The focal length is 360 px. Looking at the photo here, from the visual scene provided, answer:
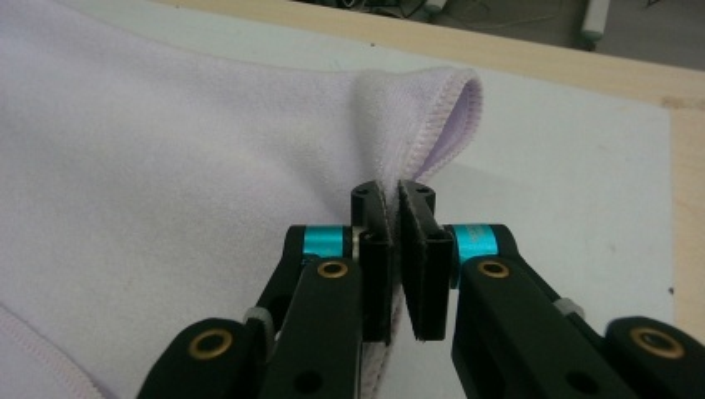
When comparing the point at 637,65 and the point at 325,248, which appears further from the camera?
the point at 637,65

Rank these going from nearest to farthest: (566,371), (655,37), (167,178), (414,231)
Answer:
1. (566,371)
2. (414,231)
3. (167,178)
4. (655,37)

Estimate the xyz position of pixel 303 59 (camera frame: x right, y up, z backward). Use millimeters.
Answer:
(-36, 105, -270)

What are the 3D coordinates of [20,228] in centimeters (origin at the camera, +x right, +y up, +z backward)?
(-17.1, -1.5, -18.6)

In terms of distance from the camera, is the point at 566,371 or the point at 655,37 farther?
the point at 655,37

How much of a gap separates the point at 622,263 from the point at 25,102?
0.338 m

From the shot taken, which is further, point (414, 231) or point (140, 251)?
point (140, 251)

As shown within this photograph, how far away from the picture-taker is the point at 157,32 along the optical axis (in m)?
0.310

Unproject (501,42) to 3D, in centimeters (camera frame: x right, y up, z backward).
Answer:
(12.2, 12.8, -29.4)

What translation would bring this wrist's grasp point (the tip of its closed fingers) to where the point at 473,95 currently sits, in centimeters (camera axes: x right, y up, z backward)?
(4.3, 5.1, -4.2)

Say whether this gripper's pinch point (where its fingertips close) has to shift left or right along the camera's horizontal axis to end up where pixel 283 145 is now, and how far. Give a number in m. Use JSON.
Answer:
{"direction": "left", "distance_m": 0.043}

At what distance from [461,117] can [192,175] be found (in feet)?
0.436

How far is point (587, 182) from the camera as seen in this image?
0.622 ft

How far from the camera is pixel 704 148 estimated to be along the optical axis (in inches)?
7.91

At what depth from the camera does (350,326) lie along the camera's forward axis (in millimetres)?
56

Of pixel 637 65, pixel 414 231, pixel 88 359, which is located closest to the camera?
pixel 414 231

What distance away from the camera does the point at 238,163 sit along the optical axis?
18.0 cm

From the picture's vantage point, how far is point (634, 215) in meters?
0.176

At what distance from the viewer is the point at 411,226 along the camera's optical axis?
0.277 feet

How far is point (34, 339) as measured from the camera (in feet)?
0.526

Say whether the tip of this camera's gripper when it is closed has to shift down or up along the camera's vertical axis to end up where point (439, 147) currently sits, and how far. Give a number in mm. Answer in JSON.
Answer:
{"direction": "up", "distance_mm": 29}

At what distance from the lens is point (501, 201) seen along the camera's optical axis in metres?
0.186

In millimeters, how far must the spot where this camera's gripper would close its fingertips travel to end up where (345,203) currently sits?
47

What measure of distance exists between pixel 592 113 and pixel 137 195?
10.32 inches

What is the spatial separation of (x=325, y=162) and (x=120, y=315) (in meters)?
0.116

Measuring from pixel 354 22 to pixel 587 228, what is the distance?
0.831 feet
